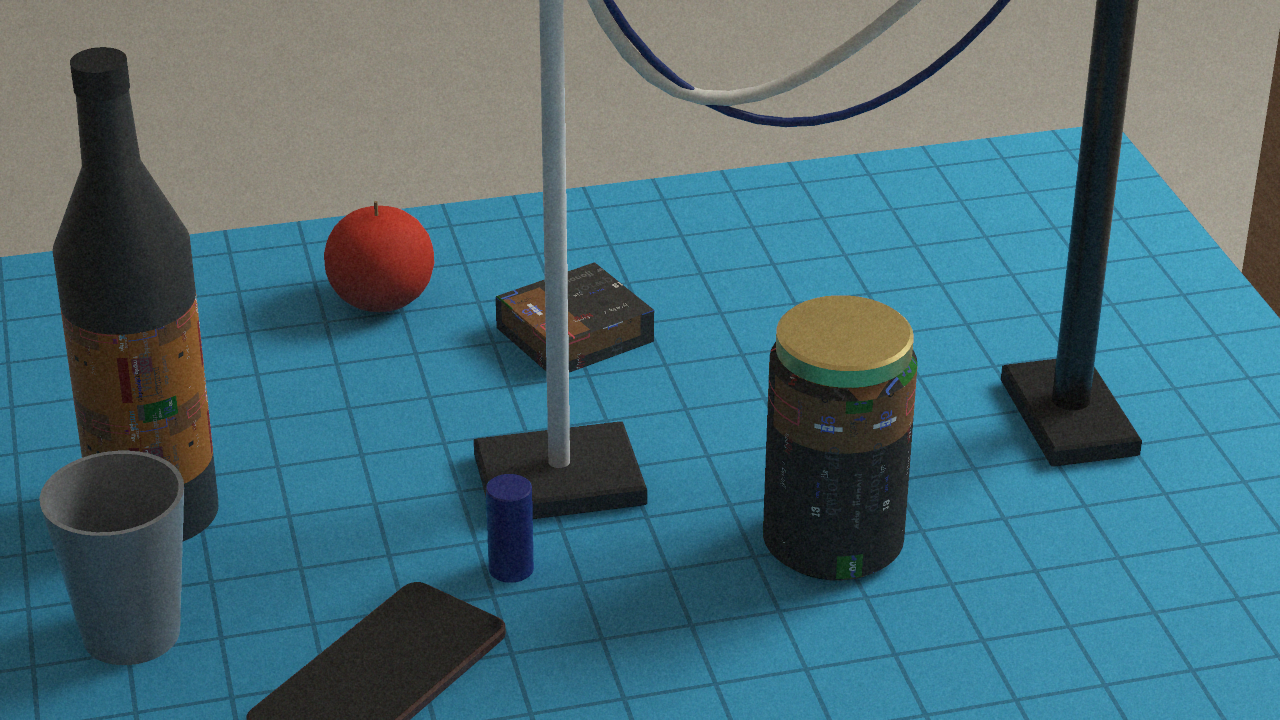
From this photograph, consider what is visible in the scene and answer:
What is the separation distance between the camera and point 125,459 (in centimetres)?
142.9

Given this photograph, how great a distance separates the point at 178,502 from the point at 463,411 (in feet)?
0.934

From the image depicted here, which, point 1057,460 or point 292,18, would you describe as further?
point 292,18

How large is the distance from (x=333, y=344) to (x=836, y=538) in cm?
40.4

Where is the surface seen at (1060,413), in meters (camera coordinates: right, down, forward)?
(0.262, 0.033, 1.611)

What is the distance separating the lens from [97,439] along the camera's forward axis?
1.482 m

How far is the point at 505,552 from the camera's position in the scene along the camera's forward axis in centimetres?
147.9

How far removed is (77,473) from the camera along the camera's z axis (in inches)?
55.99

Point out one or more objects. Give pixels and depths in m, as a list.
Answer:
- box [592, 318]: 1.679 m
- bottle [131, 297]: 1.423 m

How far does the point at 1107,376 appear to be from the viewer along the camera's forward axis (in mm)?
1672

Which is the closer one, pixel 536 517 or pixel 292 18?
pixel 536 517

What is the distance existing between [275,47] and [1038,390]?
2683mm

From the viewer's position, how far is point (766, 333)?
171.3 cm

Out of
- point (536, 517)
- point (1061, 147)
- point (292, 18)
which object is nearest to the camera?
point (536, 517)

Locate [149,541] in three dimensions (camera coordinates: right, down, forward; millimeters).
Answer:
(-262, 97, 1380)

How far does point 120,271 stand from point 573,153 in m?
2.450

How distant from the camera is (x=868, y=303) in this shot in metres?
1.465

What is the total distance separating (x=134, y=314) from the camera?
1429mm
